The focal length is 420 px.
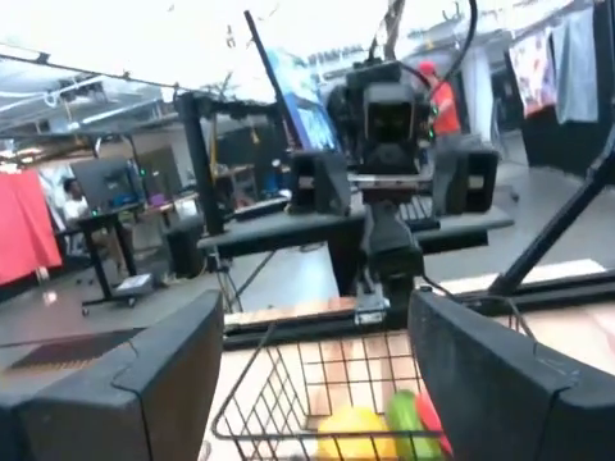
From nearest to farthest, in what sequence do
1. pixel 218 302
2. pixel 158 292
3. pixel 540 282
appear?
1. pixel 218 302
2. pixel 540 282
3. pixel 158 292

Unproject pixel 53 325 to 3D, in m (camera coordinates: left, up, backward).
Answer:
(2.609, -0.980, -4.059)

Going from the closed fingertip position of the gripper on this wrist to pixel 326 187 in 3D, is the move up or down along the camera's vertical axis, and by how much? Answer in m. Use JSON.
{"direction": "up", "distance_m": 0.060}

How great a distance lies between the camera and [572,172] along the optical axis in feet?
14.206

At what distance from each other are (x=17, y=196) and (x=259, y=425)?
233.19 inches

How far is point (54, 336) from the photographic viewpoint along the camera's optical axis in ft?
12.297

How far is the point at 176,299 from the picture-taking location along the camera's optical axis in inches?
158.70

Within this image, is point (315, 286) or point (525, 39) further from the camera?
point (525, 39)

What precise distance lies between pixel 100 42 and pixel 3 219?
2.794 m

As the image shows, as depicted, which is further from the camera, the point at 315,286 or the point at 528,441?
the point at 315,286

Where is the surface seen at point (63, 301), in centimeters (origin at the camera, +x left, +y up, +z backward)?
(297.1, -86.6, -483.1)

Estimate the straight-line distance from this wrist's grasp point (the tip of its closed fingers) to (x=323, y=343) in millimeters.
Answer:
631

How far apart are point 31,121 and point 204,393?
6431mm

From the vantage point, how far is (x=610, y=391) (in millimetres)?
60

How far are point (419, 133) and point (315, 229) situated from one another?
67.2 centimetres

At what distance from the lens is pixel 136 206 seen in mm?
4467

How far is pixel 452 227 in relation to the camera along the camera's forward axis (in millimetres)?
1027

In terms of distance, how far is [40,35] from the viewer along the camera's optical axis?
333.2 cm

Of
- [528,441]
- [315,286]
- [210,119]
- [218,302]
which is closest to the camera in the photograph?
[528,441]

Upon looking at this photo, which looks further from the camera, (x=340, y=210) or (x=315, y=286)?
(x=315, y=286)

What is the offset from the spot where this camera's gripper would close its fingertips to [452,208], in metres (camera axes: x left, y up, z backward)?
(-0.126, 0.040, -0.268)

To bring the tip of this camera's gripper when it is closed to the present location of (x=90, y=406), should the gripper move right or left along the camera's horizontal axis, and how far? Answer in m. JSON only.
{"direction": "left", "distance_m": 0.027}

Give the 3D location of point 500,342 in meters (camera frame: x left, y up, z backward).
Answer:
(-0.034, -0.020, -0.076)

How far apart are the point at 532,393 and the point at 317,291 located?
3.332 metres

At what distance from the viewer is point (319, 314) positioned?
31.86 inches

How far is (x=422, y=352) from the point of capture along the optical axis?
0.321 ft

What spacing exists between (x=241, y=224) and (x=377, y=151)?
0.888m
